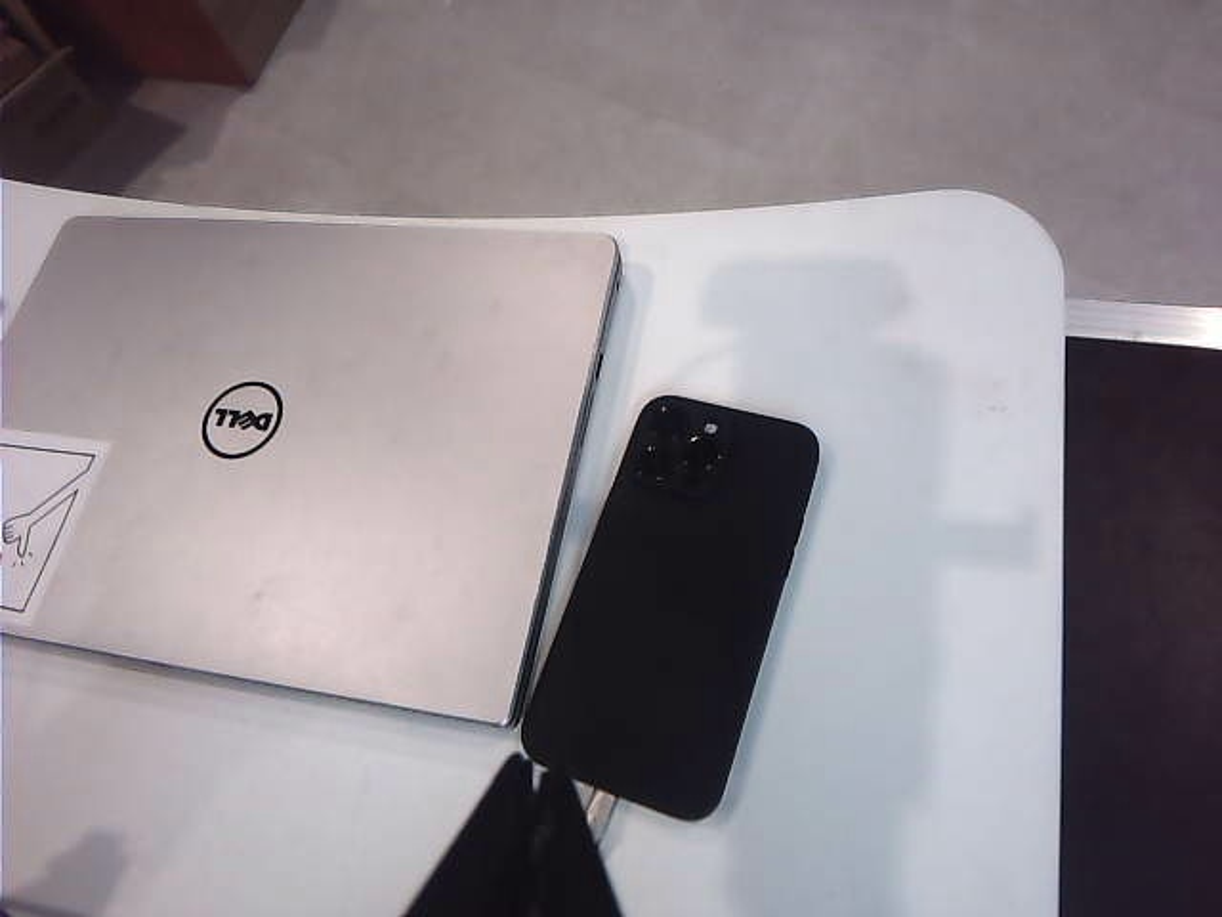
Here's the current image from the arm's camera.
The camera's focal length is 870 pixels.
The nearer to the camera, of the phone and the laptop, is the phone.
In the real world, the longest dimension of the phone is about 16.0 cm.
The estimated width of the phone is 7.9 cm.
